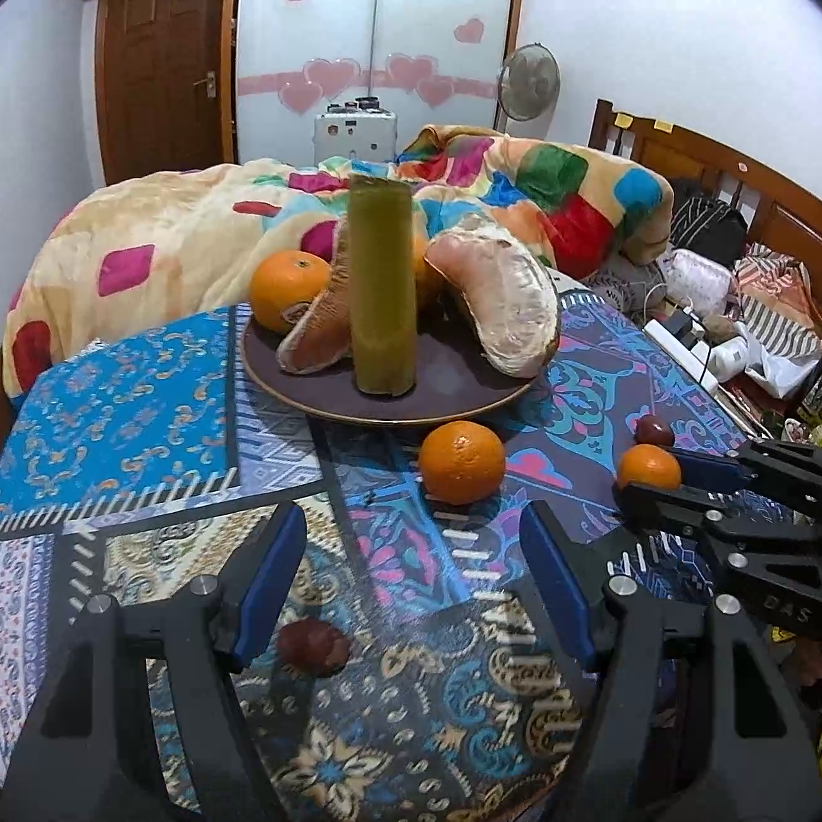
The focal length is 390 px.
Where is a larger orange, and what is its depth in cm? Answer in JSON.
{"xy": [463, 461], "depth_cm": 15.1}
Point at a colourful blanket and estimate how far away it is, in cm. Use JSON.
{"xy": [539, 171], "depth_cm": 64.4}
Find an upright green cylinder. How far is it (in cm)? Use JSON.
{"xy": [382, 284], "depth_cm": 17.9}
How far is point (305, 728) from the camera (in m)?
0.095
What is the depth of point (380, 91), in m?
1.509
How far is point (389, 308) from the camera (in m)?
0.185
